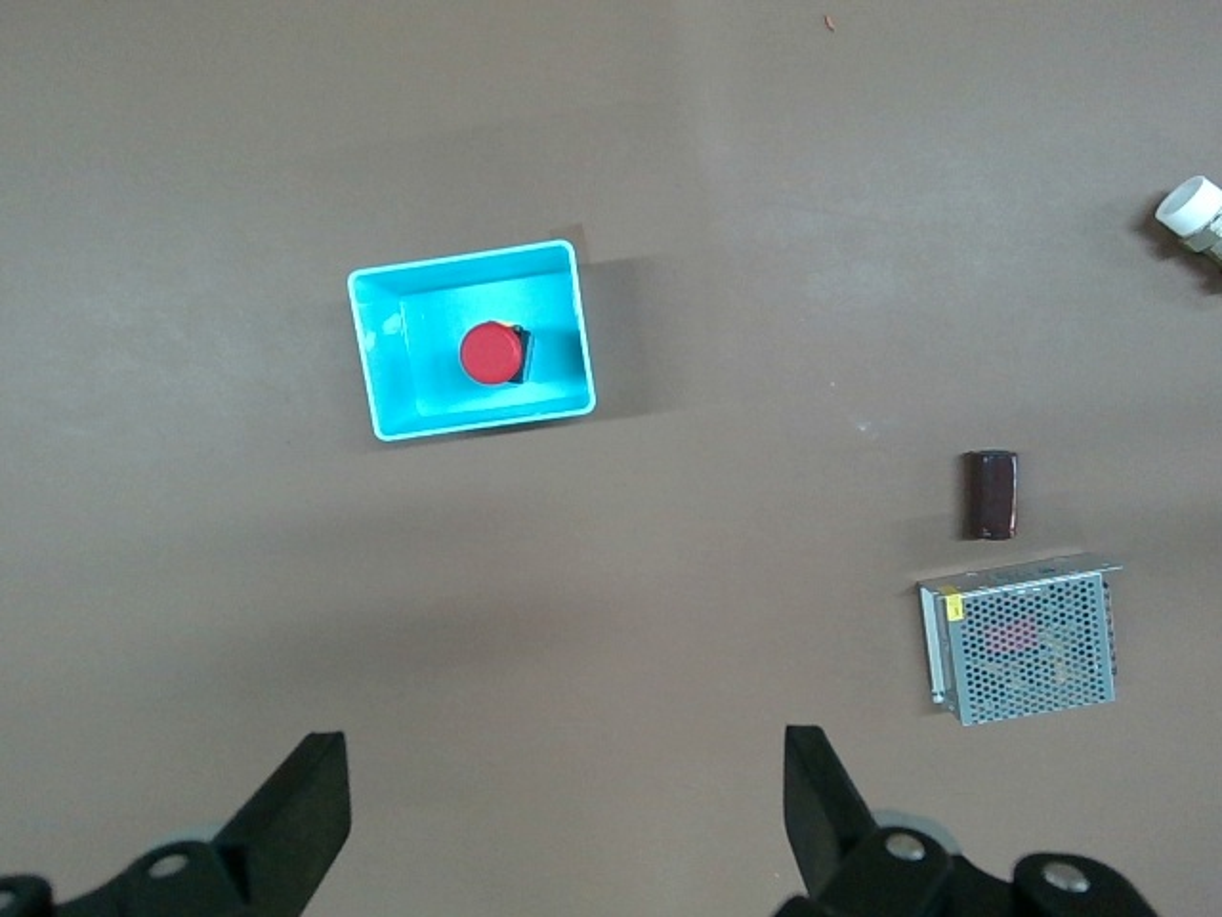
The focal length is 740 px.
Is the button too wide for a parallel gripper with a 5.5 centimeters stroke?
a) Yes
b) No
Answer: b
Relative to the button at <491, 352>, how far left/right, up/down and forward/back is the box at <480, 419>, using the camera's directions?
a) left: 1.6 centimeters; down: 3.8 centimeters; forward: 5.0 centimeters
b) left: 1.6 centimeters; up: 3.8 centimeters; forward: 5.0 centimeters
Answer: a
